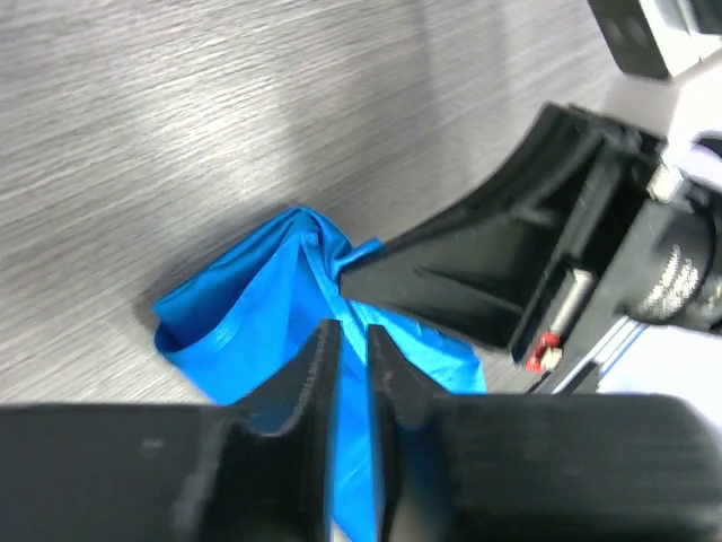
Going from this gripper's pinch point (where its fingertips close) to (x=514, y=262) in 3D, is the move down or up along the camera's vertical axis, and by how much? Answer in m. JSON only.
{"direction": "up", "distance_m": 0.023}

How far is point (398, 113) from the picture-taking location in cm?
24.4

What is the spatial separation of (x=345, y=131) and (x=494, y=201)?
0.287 feet

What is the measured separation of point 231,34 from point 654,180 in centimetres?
16.6

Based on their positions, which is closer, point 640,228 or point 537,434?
point 537,434

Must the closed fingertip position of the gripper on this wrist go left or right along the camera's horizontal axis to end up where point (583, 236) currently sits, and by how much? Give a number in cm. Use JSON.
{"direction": "right", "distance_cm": 8.6}

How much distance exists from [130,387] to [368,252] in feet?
0.397

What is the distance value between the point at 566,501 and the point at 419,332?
246 mm

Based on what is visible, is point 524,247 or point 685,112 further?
point 524,247

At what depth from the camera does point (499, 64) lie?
11.15 inches

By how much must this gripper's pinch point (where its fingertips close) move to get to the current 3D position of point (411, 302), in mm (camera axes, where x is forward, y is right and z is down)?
(51, 25, -5)

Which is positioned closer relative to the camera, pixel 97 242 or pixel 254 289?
pixel 97 242

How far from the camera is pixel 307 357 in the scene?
10.7cm

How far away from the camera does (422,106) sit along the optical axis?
0.830ft

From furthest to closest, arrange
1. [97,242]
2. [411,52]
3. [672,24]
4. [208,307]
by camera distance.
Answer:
[411,52] > [208,307] > [97,242] > [672,24]

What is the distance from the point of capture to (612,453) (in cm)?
3.1

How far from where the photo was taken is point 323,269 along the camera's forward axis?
0.208 m

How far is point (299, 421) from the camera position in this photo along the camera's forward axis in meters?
0.065

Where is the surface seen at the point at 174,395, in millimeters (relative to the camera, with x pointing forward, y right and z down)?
(207, -88, 57)

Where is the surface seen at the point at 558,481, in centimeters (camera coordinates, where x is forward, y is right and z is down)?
(3.0, 1.3, 1.4)

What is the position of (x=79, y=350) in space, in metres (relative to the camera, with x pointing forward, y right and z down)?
(0.176, -0.113, 0.031)

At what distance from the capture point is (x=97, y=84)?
6.13 inches

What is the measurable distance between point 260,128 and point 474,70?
149 mm

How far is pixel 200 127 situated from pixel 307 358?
12.2cm

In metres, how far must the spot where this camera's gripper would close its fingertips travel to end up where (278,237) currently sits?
0.074

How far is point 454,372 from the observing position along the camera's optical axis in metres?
0.309

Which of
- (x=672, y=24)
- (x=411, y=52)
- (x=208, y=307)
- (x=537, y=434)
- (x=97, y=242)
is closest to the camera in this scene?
(x=537, y=434)
